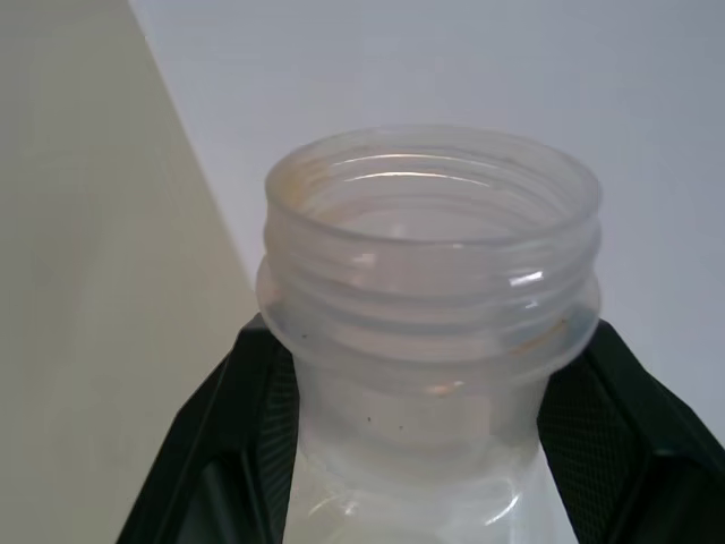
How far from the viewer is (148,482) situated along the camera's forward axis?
2.37 inches

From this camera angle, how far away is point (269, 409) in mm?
64

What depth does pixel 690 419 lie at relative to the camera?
0.060 metres

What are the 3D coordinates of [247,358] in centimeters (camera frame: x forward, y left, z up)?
(6.8, 1.7, -1.3)

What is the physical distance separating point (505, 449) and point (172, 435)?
0.059 m

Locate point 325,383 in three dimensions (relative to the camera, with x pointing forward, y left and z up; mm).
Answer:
(75, 5, -19)

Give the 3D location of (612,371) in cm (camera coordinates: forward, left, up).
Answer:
(6.5, -3.7, -1.5)

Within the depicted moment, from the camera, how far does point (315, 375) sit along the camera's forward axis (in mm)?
74

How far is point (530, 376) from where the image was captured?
0.233 feet

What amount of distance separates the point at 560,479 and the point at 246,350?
0.187 feet

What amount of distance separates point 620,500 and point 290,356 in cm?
5.2

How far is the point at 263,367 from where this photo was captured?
0.066m

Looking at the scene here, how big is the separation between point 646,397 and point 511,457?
32 millimetres

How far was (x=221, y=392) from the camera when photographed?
0.064m

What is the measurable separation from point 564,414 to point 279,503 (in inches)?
1.91

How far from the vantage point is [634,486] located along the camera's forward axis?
2.40 inches

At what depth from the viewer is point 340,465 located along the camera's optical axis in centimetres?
8.5

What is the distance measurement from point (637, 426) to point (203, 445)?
5.9cm
